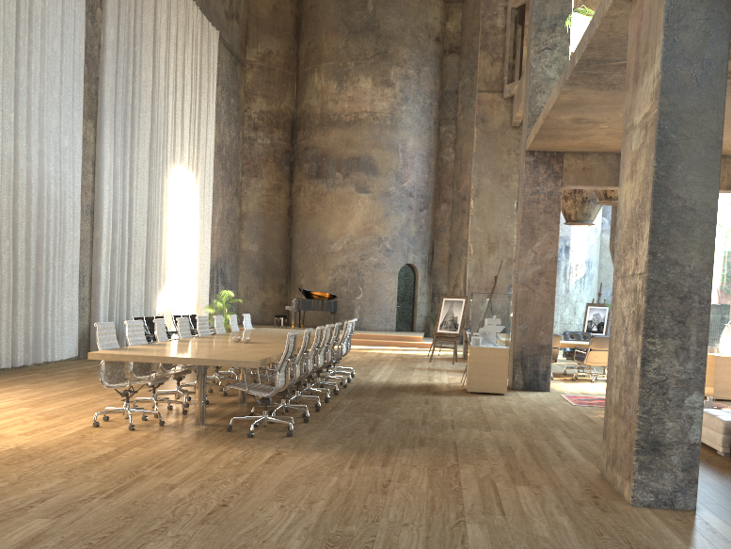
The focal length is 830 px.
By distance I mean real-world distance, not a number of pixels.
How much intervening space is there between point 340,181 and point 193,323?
31.0 ft

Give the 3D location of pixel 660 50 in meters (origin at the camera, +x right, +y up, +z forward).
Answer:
(2.01, 1.52, 5.82)

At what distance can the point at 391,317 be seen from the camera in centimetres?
2734

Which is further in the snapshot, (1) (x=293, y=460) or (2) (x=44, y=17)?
(2) (x=44, y=17)

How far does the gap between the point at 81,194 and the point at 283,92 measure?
46.7 feet

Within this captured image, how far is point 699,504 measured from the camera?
5856 millimetres

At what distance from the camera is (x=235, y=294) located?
27.4 m

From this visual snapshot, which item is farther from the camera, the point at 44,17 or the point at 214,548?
the point at 44,17

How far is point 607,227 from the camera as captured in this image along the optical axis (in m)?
28.4

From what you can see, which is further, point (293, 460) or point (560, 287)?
point (560, 287)

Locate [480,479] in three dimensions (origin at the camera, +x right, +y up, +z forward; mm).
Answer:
(899, -1603, 6357)

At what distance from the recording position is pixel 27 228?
1325cm

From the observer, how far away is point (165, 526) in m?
4.68

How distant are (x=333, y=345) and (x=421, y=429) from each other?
3.45m

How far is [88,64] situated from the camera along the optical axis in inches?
624

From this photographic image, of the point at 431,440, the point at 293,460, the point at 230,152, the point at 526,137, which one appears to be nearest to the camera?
the point at 293,460

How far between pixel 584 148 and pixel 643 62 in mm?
6916

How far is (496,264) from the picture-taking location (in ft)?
66.8

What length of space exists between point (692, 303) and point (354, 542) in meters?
2.91

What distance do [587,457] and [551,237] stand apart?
634 centimetres

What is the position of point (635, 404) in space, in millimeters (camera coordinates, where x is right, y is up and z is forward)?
(1909, -917, 5793)

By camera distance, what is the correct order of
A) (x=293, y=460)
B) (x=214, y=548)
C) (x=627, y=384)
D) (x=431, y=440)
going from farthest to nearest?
(x=431, y=440)
(x=293, y=460)
(x=627, y=384)
(x=214, y=548)

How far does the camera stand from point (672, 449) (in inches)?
224
